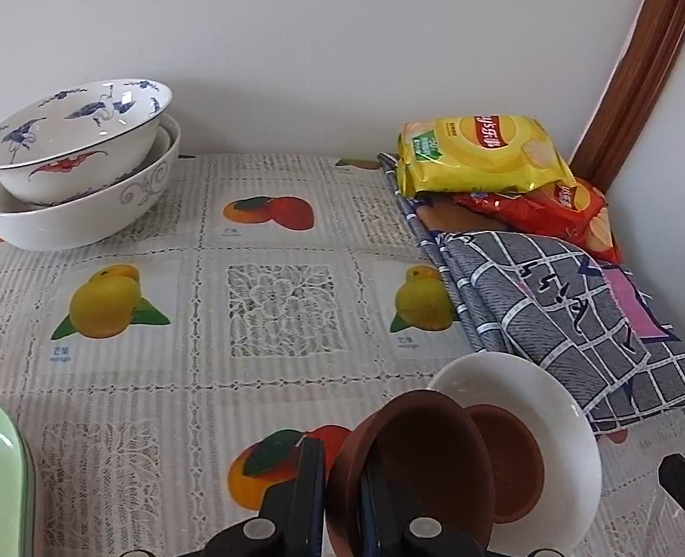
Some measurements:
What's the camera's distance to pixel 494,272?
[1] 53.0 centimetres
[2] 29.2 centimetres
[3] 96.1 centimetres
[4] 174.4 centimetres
[2]
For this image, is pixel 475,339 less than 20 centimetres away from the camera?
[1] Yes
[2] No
[2]
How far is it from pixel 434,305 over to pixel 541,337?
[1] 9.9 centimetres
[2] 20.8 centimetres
[1]
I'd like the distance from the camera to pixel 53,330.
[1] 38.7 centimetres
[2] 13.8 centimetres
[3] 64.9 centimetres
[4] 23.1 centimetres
[4]
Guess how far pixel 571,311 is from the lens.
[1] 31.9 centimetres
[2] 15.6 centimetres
[1]
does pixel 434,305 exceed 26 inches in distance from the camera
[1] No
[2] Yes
[1]
